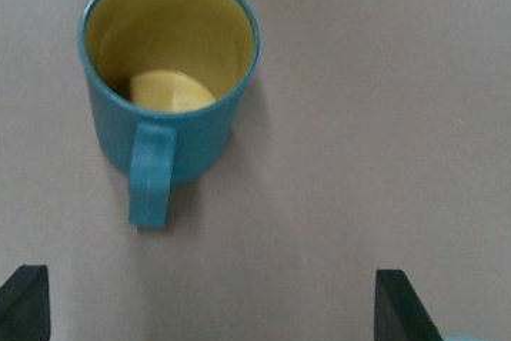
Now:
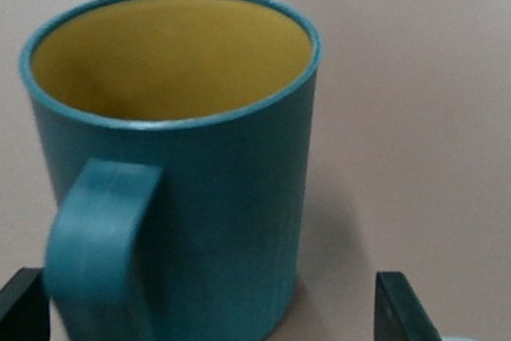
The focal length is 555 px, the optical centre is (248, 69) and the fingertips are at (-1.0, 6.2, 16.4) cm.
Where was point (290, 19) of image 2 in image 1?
[236, 0]
